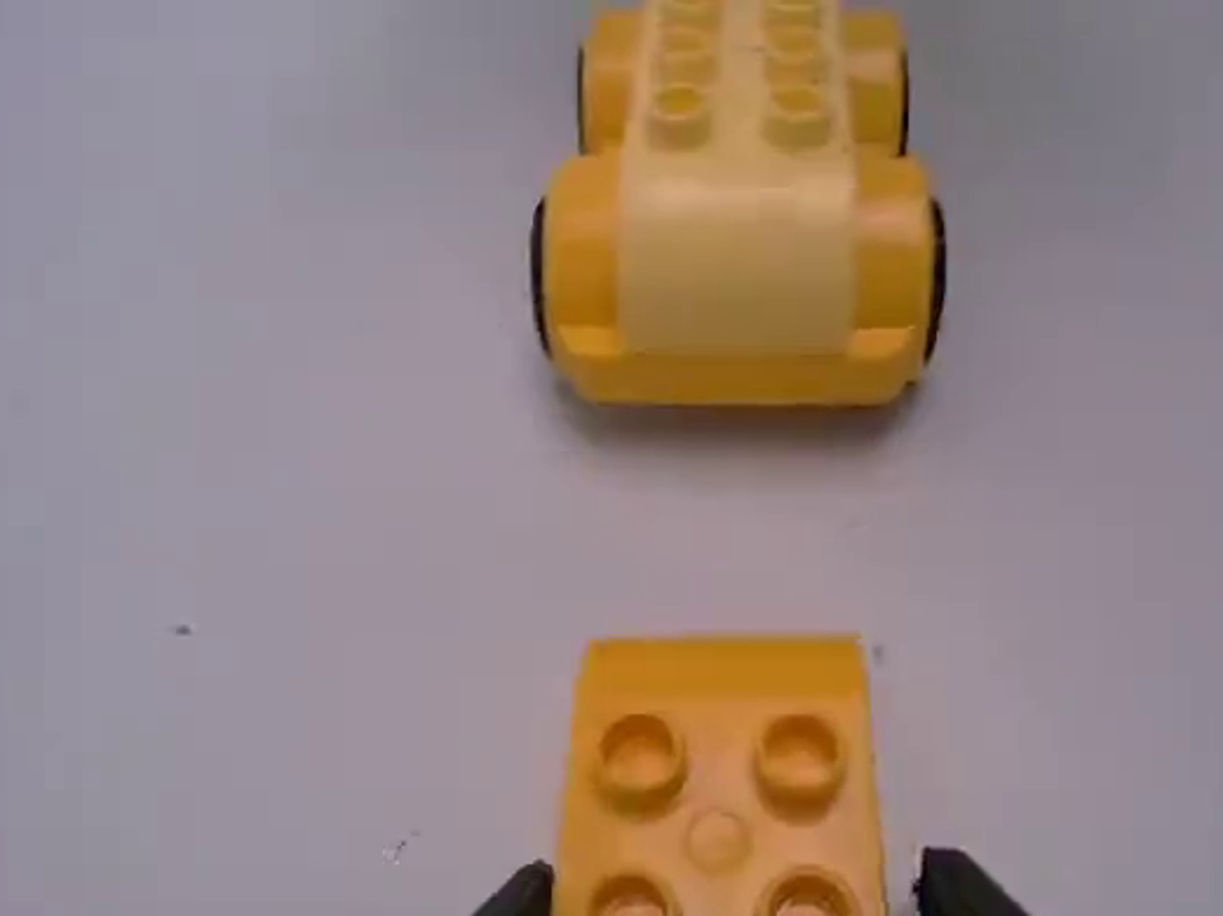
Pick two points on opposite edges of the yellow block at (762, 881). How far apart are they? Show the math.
Real size ≈ 3.1 cm
Edge pixels: (557, 881), (881, 881)
Size in pixels = 881 - 557 = 324 px
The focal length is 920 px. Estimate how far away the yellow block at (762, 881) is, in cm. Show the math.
Distance from the camera = focal length · real size / size in pixels = 920 · 3.1 / 324 = 8.8 cm
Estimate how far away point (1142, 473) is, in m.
0.144
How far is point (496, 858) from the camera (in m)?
0.110
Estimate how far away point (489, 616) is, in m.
0.129
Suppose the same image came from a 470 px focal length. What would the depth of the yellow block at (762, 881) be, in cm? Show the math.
Distance from the camera = focal length · real size / size in pixels = 470 · 3.1 / 324 = 4.5 cm
